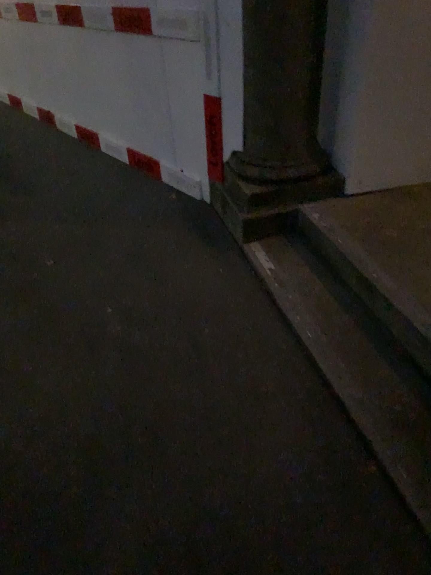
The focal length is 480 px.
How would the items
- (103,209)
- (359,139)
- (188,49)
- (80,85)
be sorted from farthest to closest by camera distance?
(80,85) → (103,209) → (188,49) → (359,139)

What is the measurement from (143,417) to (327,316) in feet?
2.95

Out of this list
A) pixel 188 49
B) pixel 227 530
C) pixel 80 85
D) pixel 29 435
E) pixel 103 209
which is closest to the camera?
pixel 227 530

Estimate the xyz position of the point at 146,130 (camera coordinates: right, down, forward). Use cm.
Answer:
(-51, -112, 354)

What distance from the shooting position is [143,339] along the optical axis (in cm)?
212

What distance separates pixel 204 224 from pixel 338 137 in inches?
36.6

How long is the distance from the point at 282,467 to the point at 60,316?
1.30m

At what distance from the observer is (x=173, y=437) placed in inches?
65.6

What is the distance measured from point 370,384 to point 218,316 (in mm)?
752

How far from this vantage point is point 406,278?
2021 millimetres

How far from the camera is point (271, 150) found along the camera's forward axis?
8.36ft

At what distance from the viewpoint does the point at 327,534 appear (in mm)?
1348

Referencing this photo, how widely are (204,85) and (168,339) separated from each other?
5.07ft

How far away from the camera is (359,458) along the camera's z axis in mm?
1537

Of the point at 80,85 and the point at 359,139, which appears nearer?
the point at 359,139

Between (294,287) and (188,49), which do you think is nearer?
(294,287)

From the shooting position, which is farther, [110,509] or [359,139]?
[359,139]

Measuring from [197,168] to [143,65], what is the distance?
799 millimetres

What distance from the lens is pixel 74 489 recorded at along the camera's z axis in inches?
60.1

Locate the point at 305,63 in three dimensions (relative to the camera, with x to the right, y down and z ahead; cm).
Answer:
(44, -106, 231)

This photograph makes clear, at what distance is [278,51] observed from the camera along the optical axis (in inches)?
90.1

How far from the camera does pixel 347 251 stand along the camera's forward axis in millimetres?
2195

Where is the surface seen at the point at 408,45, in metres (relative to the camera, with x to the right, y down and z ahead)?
(0.95, -1.15, 2.32)
